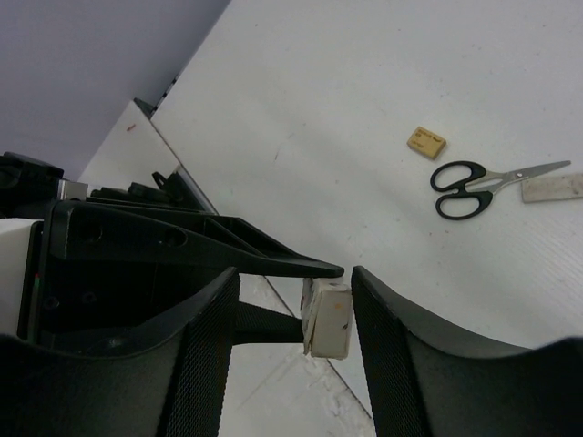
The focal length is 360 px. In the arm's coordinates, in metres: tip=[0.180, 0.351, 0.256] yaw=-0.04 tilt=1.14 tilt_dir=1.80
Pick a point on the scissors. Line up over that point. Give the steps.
Scissors: pixel (480, 175)
Where the gripper would land: (324, 270)
Error right in the image ≈ 0.062 m
Error up in the image ≈ 0.100 m
Image right, in the arm's axes = (cos(yaw), sin(yaw)) = (cos(-0.04), sin(-0.04)) = (0.999, -0.040)
Image up, in the arm's axes = (-sin(yaw), cos(yaw)) = (0.040, 0.999)
Move = error right × image right + error up × image up = 0.062 × (0.999, -0.040) + 0.100 × (0.040, 0.999) = (0.066, 0.097) m
Target = tip + move = (0.180, 0.351) + (0.066, 0.097) = (0.246, 0.448) m
Length of the move = √(0.066² + 0.097²) = 0.117 m
Lined up already (within 0.02 m)? 0.117 ≥ 0.02, so no
